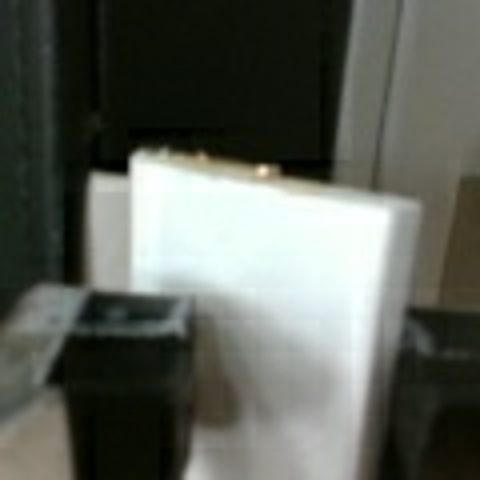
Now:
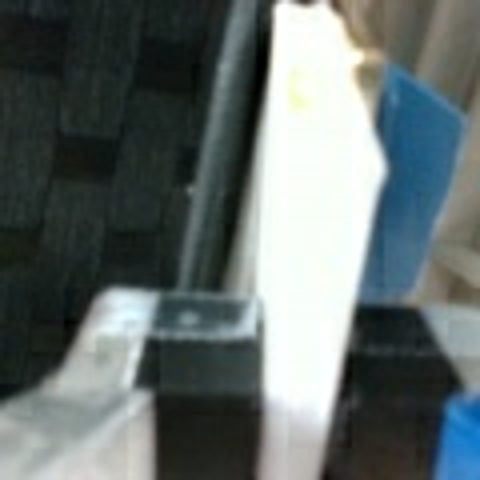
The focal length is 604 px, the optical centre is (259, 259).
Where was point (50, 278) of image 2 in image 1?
out of view
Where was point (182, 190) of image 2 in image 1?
out of view
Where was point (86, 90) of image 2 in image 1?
out of view
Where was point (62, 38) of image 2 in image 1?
out of view
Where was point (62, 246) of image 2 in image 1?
out of view
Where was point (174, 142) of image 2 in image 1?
out of view
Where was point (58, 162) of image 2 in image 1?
out of view
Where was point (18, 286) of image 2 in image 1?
out of view
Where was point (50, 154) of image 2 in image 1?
out of view
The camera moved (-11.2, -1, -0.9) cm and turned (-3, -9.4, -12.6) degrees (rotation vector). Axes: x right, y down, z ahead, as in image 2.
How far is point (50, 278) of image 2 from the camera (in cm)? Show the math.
In image 1: out of view, so can't triangulate
Estimated depth ≈ 38.1 cm
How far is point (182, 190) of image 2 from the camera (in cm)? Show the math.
In image 1: out of view, so can't triangulate
Estimated depth ≈ 40.1 cm
